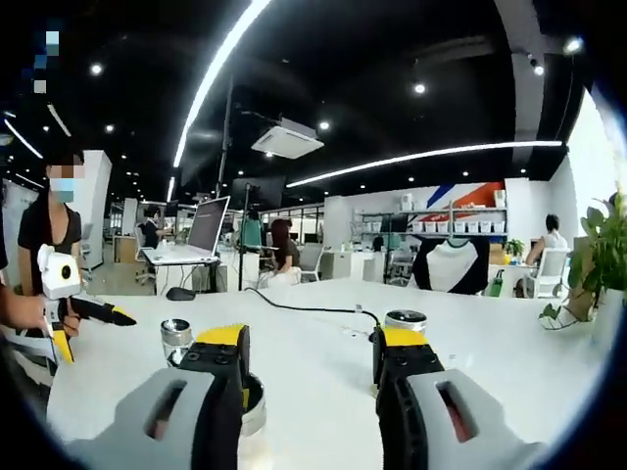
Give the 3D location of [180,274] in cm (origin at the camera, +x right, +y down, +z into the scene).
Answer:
(-132.2, 40.7, 177.8)

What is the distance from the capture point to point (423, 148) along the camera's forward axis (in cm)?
346.8

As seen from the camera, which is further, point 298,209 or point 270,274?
point 298,209

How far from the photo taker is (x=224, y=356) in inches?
2.58

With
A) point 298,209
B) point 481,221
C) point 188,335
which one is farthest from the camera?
point 298,209

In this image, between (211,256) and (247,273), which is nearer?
(211,256)

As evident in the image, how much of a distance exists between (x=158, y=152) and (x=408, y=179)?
624.5cm

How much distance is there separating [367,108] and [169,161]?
180.22 inches

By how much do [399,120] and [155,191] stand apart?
661.7cm

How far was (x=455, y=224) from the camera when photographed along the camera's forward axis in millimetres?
3818

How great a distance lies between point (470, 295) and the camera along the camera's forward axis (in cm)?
68.0

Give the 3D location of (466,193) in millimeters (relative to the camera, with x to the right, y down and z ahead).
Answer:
(3720, -987, 3850)

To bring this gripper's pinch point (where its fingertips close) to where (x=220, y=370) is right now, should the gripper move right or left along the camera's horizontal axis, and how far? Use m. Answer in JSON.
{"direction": "left", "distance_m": 0.043}

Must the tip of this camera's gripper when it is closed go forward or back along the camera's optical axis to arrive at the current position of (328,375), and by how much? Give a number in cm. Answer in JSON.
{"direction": "forward", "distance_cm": 13.7}

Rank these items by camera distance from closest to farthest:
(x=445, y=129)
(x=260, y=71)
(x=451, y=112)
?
1. (x=260, y=71)
2. (x=451, y=112)
3. (x=445, y=129)

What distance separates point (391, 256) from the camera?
4305 millimetres

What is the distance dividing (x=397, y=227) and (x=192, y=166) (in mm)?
3452

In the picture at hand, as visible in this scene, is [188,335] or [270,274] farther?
[270,274]

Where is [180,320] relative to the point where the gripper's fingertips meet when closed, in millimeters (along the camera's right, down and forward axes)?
(-188, 62, 95)

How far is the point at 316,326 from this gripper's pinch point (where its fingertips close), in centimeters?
37.4

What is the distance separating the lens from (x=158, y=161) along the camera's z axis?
12.868 feet

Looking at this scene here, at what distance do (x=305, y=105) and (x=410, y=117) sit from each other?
1.676 meters

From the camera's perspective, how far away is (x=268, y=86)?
223.8cm

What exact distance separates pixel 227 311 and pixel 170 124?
386.8 cm

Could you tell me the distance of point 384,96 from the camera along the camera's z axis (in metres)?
2.267

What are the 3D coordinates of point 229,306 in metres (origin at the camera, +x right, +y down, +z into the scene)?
(-0.237, 0.211, 0.546)

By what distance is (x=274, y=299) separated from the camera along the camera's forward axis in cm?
67.5
